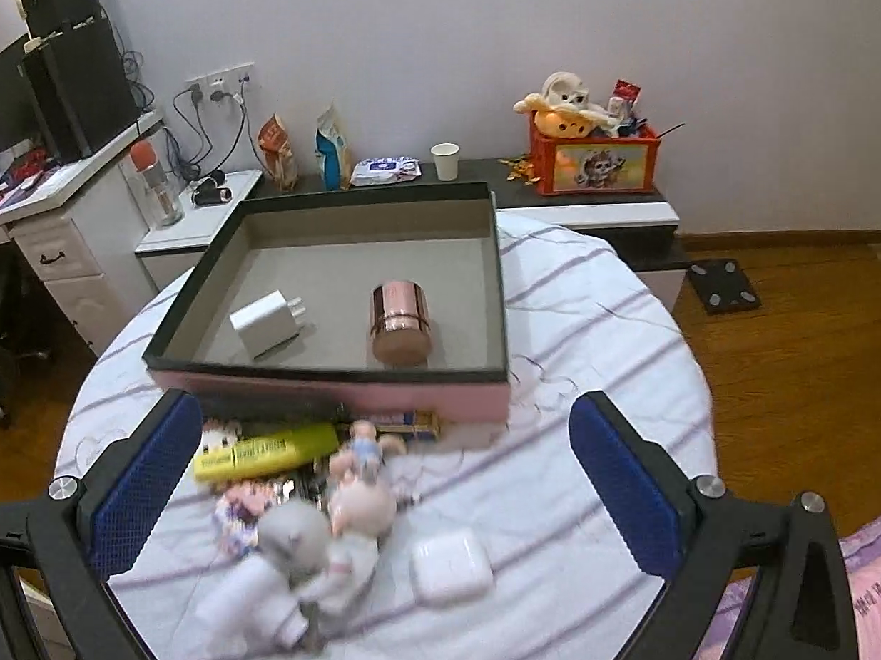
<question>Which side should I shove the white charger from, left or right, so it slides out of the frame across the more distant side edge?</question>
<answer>left</answer>
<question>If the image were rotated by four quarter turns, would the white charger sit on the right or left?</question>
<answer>left</answer>
